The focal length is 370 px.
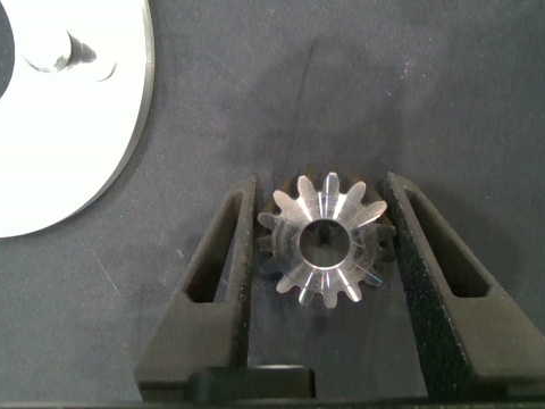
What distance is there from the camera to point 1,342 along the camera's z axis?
164 mm

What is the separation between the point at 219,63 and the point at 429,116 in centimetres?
7.2

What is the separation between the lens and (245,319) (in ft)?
0.270

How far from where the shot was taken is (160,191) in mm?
137

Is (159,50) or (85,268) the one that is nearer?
(159,50)

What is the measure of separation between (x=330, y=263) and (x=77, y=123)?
0.097 metres

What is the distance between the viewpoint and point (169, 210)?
139mm

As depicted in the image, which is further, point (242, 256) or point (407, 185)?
point (407, 185)

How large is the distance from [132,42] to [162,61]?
0.42 inches

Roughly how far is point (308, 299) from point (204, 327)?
49 mm

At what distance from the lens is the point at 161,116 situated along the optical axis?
13.0 cm

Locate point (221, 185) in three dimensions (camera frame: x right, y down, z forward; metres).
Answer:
(-0.018, -0.007, 0.133)

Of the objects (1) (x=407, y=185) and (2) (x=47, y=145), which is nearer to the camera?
(1) (x=407, y=185)

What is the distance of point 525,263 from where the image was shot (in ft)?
0.413

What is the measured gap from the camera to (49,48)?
122mm

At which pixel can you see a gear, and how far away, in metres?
(326,238), 0.111 metres

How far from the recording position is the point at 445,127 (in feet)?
0.389

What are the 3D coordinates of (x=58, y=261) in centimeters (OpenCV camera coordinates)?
(-8.5, 2.3, 15.0)
